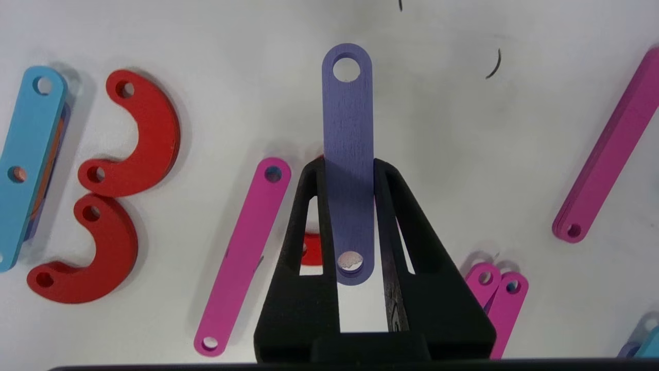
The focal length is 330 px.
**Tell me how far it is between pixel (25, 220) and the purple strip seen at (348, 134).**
18.7 cm.

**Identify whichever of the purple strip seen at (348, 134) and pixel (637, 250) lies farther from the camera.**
Pixel (637, 250).

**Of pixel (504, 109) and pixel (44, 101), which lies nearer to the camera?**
Pixel (44, 101).

